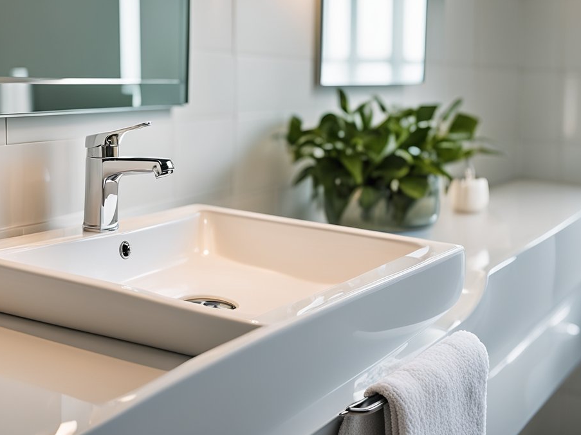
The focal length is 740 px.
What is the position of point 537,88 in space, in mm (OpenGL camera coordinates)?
(836, 436, -2541)

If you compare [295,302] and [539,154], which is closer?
[295,302]

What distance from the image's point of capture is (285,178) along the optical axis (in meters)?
1.67

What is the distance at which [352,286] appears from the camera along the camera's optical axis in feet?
2.80

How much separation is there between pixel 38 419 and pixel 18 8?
649 millimetres

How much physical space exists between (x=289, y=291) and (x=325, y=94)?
2.45ft

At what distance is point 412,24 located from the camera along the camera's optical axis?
1.98 metres

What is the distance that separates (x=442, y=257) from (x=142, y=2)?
2.17ft

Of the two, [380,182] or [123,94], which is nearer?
[123,94]

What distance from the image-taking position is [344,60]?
69.4 inches

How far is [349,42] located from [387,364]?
39.7 inches

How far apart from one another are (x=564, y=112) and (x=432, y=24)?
677 millimetres

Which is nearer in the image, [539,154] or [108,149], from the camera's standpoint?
[108,149]

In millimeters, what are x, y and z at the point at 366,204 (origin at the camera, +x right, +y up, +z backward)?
(158, 28, -1550)

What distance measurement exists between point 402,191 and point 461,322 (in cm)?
47

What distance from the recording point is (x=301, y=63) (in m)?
1.66

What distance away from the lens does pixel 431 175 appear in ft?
5.13

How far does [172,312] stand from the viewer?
2.50ft

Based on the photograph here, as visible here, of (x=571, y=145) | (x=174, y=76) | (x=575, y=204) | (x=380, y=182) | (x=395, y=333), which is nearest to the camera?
(x=395, y=333)

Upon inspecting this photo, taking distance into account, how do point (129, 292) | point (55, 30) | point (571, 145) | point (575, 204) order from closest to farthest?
point (129, 292)
point (55, 30)
point (575, 204)
point (571, 145)

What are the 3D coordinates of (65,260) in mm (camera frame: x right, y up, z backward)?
(-313, -60, -1021)

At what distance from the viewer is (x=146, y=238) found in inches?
45.3

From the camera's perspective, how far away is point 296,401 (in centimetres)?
78
